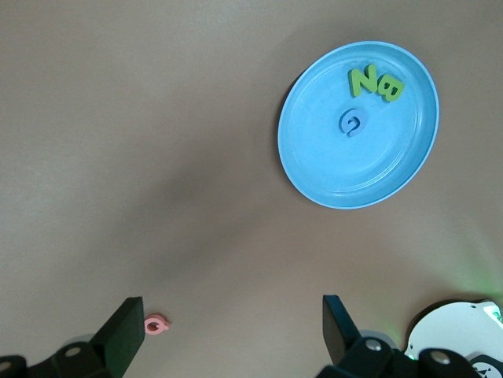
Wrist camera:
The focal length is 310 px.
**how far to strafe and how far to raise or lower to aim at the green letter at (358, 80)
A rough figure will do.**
Right: 13 cm, up: 16 cm.

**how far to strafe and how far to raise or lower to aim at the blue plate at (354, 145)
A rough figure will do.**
Right: 14 cm, up: 9 cm.

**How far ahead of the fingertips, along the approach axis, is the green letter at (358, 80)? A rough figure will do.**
Approximately 20 cm.

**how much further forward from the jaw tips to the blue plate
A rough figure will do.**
Approximately 23 cm.

